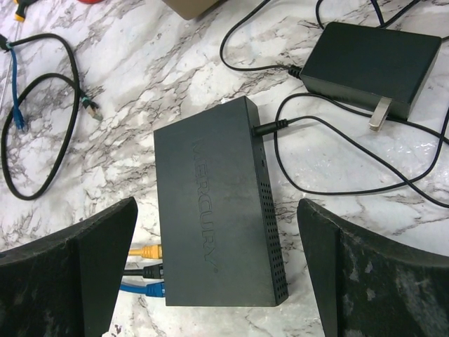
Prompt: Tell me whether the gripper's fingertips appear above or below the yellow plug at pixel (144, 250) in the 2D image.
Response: In the 2D image, the gripper's fingertips are above the yellow plug at pixel (144, 250).

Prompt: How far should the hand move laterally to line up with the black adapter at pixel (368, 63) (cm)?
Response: The left/right displacement of the black adapter at pixel (368, 63) relative to the tool tip is 9.6 centimeters to the right.

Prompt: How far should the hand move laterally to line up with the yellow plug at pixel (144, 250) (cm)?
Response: The left/right displacement of the yellow plug at pixel (144, 250) relative to the tool tip is 7.3 centimeters to the left.

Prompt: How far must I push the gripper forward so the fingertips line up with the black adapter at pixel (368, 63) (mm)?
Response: The forward distance from the fingertips along the gripper's pointing direction to the black adapter at pixel (368, 63) is 81 millimeters.

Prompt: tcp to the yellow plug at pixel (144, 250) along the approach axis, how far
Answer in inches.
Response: Along the tool axis, the yellow plug at pixel (144, 250) sits beyond the tool tip by 1.1 inches.

